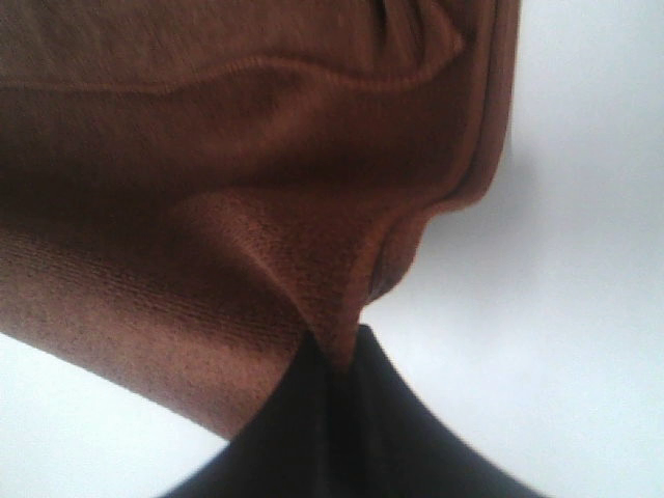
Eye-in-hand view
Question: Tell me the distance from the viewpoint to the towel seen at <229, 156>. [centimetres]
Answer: 19.7

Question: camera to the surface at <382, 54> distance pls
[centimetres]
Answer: 16.6

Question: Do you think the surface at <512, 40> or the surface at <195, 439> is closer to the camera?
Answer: surface at <512, 40>

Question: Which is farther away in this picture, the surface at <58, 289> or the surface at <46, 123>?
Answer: surface at <46, 123>

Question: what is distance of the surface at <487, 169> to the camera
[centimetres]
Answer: 16.3

